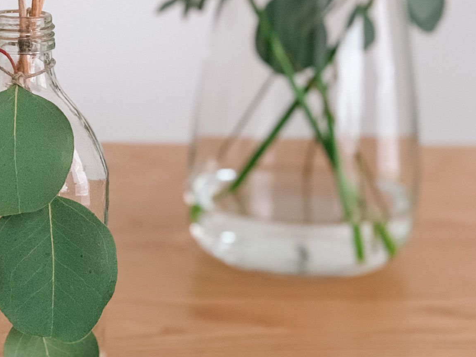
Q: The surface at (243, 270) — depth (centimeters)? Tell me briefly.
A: Estimated at 76.8 cm.
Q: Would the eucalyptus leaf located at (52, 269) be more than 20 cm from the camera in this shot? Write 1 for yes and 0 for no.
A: 1
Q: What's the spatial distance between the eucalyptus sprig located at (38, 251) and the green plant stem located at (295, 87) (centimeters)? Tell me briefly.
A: Best guess: 26.1 cm.
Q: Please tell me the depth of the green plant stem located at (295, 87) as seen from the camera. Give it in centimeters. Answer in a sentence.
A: The depth is 73.0 cm.
